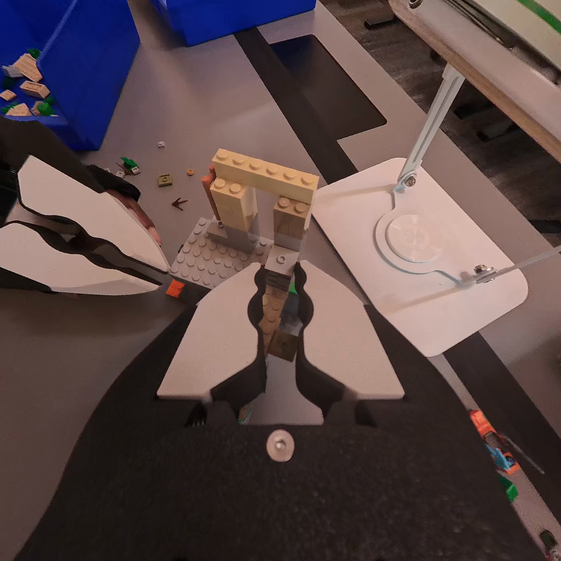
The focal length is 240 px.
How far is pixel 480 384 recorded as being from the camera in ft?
0.730

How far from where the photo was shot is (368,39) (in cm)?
168.0

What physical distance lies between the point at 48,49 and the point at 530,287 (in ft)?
1.857

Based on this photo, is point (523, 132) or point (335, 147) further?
point (523, 132)

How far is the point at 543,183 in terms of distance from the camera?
1.214 meters

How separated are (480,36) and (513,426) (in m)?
0.291

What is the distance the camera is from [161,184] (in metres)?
0.301

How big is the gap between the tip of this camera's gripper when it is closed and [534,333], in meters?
0.283

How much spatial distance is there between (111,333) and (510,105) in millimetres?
353

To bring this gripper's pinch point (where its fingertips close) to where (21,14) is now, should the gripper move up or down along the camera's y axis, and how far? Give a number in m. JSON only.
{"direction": "up", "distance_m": 0.427}

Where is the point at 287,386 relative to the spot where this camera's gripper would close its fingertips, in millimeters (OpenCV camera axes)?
(6, 108, 78)

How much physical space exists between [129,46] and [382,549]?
60.9cm

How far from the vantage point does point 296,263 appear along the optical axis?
0.443 feet

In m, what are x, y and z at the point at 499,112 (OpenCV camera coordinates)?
(1.304, -0.999, 1.400)

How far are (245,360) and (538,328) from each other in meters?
0.325

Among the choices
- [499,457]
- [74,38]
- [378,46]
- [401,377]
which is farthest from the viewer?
[378,46]

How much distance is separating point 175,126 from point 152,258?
0.302 m

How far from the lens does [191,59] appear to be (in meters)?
0.402

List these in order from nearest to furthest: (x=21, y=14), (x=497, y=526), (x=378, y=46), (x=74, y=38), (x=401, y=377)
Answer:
(x=497, y=526) < (x=401, y=377) < (x=74, y=38) < (x=21, y=14) < (x=378, y=46)

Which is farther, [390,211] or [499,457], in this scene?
[390,211]

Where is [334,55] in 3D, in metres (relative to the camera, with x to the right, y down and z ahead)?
(0.094, -0.390, 0.409)

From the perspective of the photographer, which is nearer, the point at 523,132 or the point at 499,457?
the point at 499,457

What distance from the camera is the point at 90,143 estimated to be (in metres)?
0.311

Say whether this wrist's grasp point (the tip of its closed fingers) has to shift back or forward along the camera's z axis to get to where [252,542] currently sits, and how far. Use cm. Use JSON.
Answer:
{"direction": "back", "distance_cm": 10.6}

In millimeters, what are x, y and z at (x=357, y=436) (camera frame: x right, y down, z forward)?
(17, 34, 51)

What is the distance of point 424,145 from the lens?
24.3 cm

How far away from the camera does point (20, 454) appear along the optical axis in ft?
0.662
